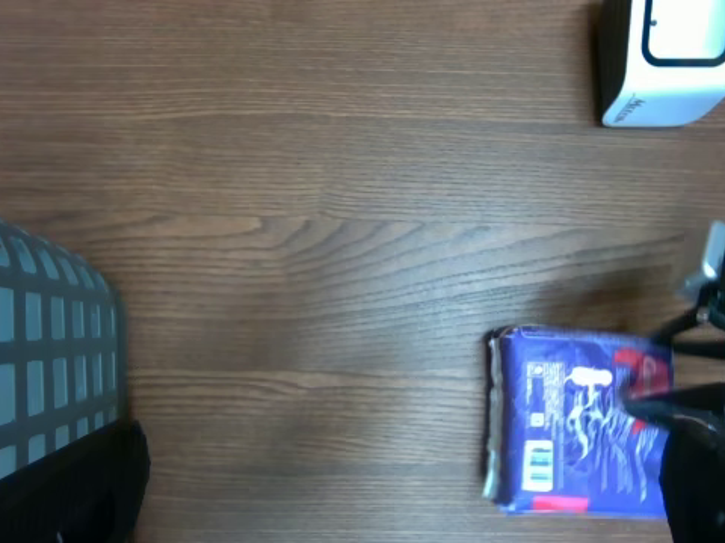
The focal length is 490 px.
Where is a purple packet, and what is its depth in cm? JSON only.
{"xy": [573, 453], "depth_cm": 33.6}
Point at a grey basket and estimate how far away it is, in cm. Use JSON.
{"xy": [17, 309], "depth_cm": 23.1}
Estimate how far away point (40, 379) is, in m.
0.244
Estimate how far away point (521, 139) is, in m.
0.423
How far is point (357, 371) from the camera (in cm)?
39.2
